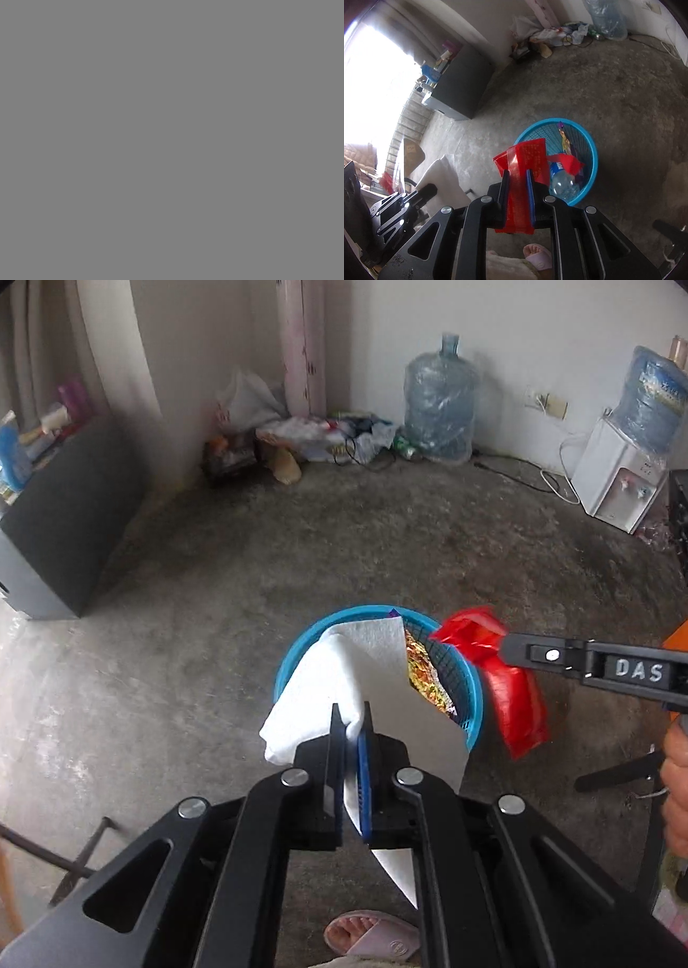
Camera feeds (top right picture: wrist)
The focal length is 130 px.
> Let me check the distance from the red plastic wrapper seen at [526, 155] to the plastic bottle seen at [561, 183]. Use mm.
Estimated: 201 millimetres.
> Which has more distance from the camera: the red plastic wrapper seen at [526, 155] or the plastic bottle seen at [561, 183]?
That's the plastic bottle.
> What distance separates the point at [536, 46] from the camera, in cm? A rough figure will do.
80 centimetres or so.
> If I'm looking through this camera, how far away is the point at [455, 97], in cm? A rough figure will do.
87 centimetres or so.
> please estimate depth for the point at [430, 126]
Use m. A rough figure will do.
1.71 metres from the camera.
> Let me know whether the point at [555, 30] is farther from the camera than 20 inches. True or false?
true
